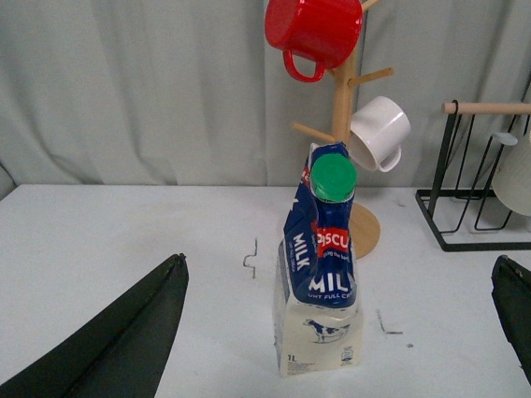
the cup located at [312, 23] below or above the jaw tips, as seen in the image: above
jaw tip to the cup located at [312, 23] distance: 276 millimeters
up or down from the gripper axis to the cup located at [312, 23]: up
